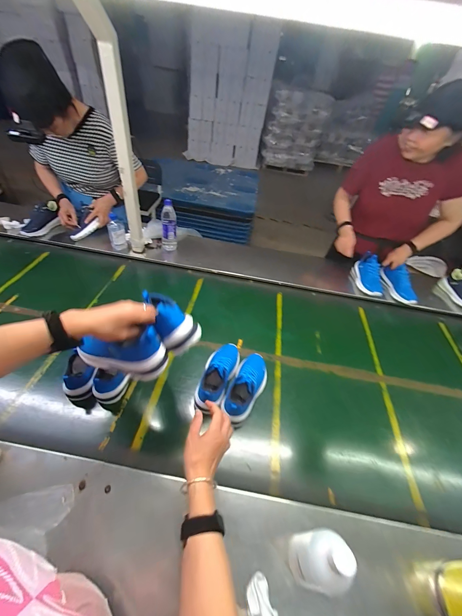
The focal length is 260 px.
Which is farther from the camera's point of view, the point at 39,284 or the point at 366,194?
the point at 366,194

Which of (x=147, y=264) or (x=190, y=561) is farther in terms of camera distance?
(x=147, y=264)

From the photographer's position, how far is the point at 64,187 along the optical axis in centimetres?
114.1

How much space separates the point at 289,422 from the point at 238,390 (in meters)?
0.177

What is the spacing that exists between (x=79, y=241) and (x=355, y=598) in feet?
4.757

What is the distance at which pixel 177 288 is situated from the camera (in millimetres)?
1091

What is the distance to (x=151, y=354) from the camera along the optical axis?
0.484 metres

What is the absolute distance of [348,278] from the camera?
130.8cm

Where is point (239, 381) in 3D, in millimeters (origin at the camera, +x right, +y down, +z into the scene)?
(20, 196, 694)

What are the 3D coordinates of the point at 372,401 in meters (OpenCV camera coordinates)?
(0.443, 0.291, 0.819)

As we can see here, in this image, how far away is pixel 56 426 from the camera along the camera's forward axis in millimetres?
684

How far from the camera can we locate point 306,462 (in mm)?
681

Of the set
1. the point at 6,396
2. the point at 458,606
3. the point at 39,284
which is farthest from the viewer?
the point at 39,284

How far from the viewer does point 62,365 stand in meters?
0.785

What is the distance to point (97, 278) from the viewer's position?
111.6cm

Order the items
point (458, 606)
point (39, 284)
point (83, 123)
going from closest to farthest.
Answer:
1. point (458, 606)
2. point (83, 123)
3. point (39, 284)

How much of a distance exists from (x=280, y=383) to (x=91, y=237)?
1.060 metres

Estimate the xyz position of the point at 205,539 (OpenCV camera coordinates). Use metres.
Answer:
(-0.037, 0.327, 0.370)

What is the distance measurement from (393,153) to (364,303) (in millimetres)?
636

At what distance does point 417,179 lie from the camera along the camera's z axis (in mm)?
1056

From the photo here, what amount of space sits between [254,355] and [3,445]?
677mm

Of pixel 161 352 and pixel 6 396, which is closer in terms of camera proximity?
pixel 161 352

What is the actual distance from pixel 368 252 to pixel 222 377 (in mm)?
936
